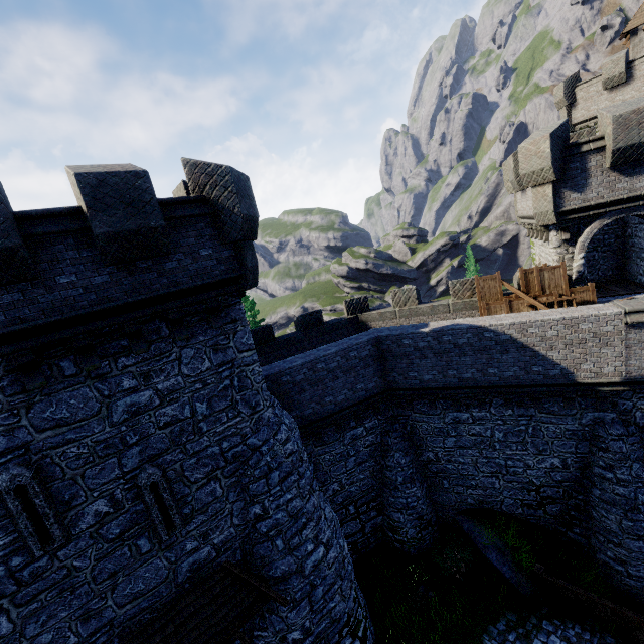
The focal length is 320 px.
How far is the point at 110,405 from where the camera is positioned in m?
7.63

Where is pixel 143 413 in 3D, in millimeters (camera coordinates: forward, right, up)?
(8062, -4472, -2280)

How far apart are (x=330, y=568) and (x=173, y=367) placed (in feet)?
28.1

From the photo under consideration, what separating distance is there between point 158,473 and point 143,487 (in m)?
0.43

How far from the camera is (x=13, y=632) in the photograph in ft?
22.2

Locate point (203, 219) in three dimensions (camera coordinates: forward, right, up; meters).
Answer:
(8.26, -3.03, 2.62)

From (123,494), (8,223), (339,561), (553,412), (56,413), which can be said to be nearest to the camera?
(8,223)

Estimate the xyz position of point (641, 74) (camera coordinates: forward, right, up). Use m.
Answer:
(23.56, 23.38, 18.08)

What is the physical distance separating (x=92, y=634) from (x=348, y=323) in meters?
14.5

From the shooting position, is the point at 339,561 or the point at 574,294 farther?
the point at 574,294

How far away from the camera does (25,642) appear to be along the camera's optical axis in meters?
6.91

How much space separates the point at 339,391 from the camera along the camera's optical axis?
1354cm

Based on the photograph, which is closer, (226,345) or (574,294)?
(226,345)

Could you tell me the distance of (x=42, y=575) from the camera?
277 inches

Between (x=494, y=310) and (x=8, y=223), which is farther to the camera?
(x=494, y=310)

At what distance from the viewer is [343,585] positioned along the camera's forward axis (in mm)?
11156

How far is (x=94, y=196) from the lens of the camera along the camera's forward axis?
645 centimetres

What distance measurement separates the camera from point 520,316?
12.1 metres

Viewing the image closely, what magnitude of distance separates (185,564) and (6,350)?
7045mm

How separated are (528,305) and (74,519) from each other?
1741cm

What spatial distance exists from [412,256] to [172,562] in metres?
72.4

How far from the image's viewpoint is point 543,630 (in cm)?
1141

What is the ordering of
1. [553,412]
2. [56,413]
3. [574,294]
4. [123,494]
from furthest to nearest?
1. [574,294]
2. [553,412]
3. [123,494]
4. [56,413]
